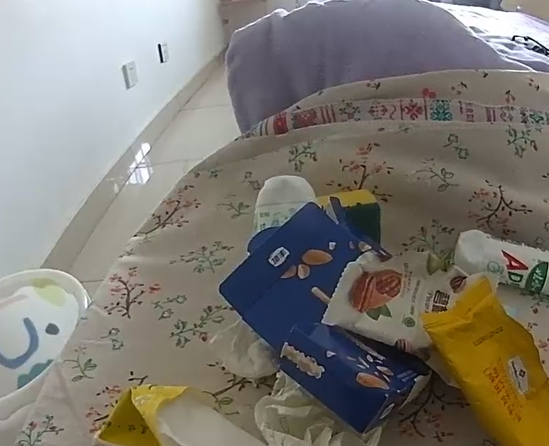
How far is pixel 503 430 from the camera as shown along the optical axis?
187mm

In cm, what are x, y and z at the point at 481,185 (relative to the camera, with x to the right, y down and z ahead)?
(17.1, -3.9, 33.3)

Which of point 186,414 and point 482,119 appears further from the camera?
point 482,119

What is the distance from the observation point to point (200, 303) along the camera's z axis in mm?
337

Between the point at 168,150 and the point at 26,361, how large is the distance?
1.133 metres

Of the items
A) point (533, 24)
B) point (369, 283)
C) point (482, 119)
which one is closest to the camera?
point (369, 283)

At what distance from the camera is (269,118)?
16.34 inches

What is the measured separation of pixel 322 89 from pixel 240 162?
0.367ft

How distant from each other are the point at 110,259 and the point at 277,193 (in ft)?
2.569

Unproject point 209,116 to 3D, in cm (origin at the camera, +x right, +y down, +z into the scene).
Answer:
(-27.1, -46.3, 179.0)

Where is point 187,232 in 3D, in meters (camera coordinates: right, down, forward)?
(-0.084, 0.008, 0.414)

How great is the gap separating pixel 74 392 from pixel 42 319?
0.224m

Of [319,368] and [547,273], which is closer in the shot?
[319,368]

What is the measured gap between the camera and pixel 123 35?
1.333 m

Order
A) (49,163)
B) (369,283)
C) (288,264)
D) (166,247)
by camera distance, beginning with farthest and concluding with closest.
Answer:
(49,163) → (166,247) → (288,264) → (369,283)

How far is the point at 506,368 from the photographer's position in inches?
8.49

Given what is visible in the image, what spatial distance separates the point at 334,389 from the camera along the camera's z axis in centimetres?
18.5

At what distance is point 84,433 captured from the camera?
0.240 metres

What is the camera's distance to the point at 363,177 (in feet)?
1.215

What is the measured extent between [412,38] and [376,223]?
0.183 meters

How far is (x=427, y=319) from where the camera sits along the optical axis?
214 millimetres

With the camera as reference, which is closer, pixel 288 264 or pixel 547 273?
pixel 288 264

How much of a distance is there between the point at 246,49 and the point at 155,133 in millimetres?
1259
